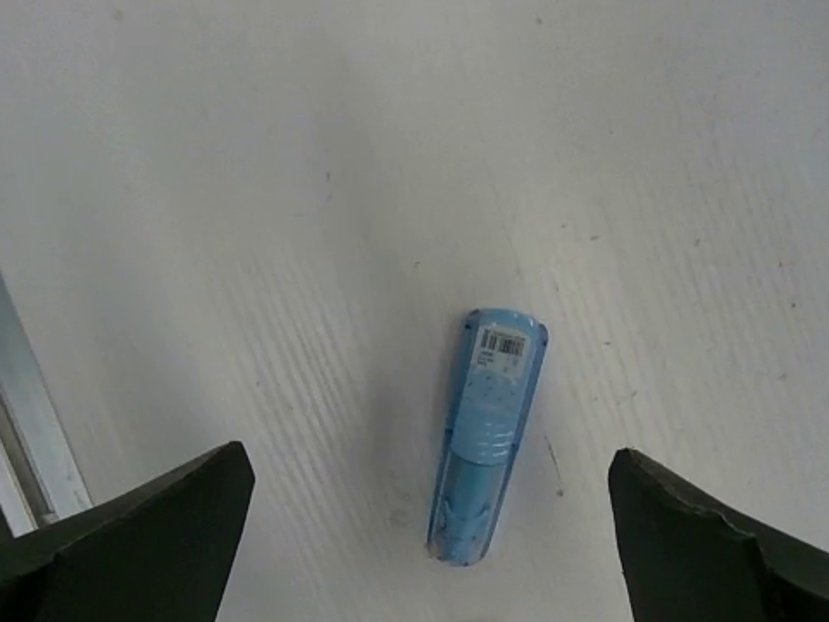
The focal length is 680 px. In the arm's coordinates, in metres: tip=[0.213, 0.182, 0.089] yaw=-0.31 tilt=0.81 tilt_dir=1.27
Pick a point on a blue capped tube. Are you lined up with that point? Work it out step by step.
Blue capped tube: at (490, 433)
Where the gripper would land if lowered straight down: (439, 420)
Offset right in the picture ≈ 0.016 m
Offset up in the picture ≈ -0.002 m
Picture right, in the arm's axes = (cos(yaw), sin(yaw)) = (cos(-0.31), sin(-0.31)) = (0.952, -0.305)
Picture up, in the arm's axes = (-sin(yaw), cos(yaw)) = (0.305, 0.952)
Move = offset right × picture right + offset up × picture up = 0.016 × (0.952, -0.305) + (-0.002) × (0.305, 0.952) = (0.015, -0.007) m
Target = tip + move = (0.213, 0.182) + (0.015, -0.007) = (0.228, 0.175) m
Distance to move = √(0.015² + (-0.007)²) = 0.017 m
Lined up (within 0.02 m)? 0.017 < 0.02, so yes
